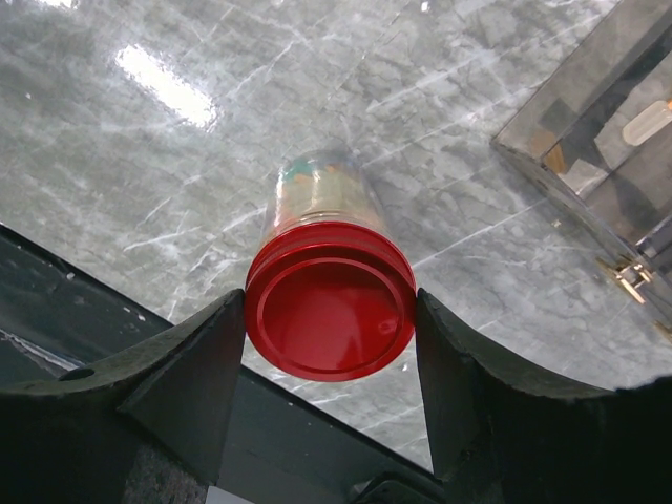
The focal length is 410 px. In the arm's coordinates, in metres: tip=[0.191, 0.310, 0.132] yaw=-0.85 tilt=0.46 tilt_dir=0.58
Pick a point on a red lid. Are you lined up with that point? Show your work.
Red lid: pixel (330, 299)
Where the gripper would land: (329, 301)
Error right in the picture ≈ 0.000 m
Error up in the picture ≈ 0.004 m
Picture right, in the arm's axes = (cos(yaw), sin(yaw)) = (cos(-0.85), sin(-0.85)) = (0.660, -0.751)
Picture up, in the arm's axes = (-sin(yaw), cos(yaw)) = (0.751, 0.660)
Move = error right × picture right + error up × picture up = 0.000 × (0.660, -0.751) + 0.004 × (0.751, 0.660) = (0.003, 0.003) m
Target = tip + move = (0.191, 0.310) + (0.003, 0.003) = (0.194, 0.313) m
Length of the move = √(0.003² + 0.003²) = 0.004 m
Lined up (within 0.02 m)? 0.004 < 0.02, so yes
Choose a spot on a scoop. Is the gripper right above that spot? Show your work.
Scoop: pixel (656, 116)
Where the gripper would land: (329, 301)
Error right in the picture ≈ 0.206 m
Error up in the picture ≈ 0.049 m
Picture right, in the arm's axes = (cos(yaw), sin(yaw)) = (cos(-0.85), sin(-0.85)) = (0.660, -0.751)
Picture up, in the arm's axes = (-sin(yaw), cos(yaw)) = (0.751, 0.660)
Move = error right × picture right + error up × picture up = 0.206 × (0.660, -0.751) + 0.049 × (0.751, 0.660) = (0.173, -0.122) m
Target = tip + move = (0.191, 0.310) + (0.173, -0.122) = (0.364, 0.188) m
Length of the move = √(0.173² + (-0.122)²) = 0.212 m
Lined up (within 0.02 m)? 0.212 ≥ 0.02, so no
